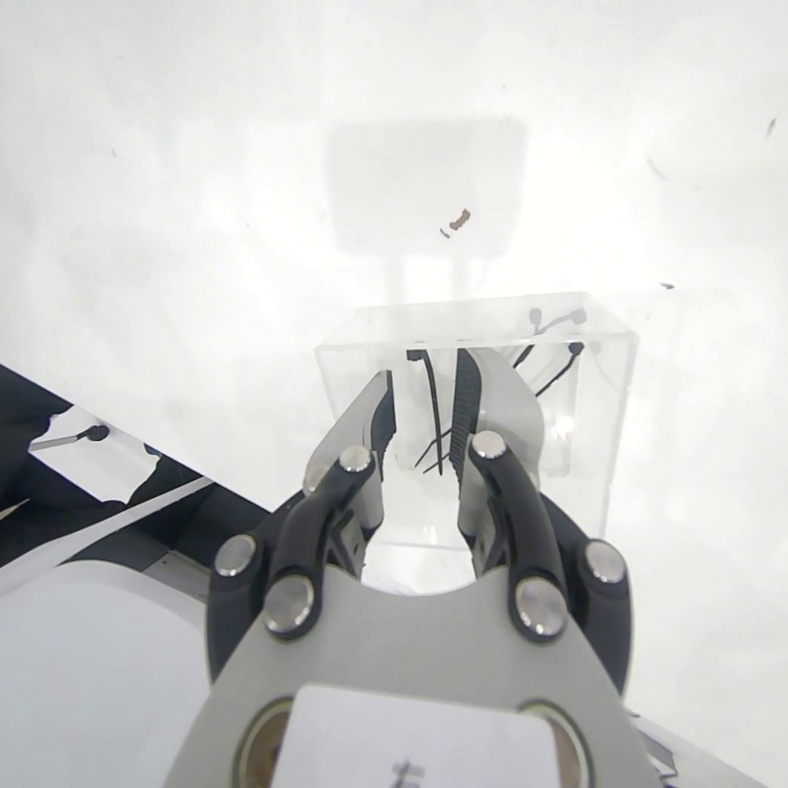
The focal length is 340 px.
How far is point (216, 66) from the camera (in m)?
0.11
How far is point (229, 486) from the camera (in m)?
0.21
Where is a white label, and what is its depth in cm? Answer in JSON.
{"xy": [343, 737], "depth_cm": 4.3}
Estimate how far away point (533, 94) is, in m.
0.10
